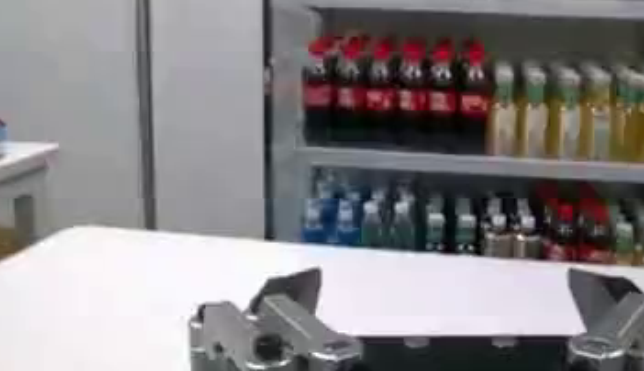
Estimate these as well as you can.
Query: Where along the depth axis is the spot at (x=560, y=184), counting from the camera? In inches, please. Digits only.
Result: 58.2
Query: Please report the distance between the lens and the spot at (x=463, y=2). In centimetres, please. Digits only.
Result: 126.7
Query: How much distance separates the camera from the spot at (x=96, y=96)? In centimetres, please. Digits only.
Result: 220.2
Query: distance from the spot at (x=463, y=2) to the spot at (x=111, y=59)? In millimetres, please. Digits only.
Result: 1351
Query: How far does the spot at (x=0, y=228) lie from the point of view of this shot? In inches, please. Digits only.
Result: 92.8
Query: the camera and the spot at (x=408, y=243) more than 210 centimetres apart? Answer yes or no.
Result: no
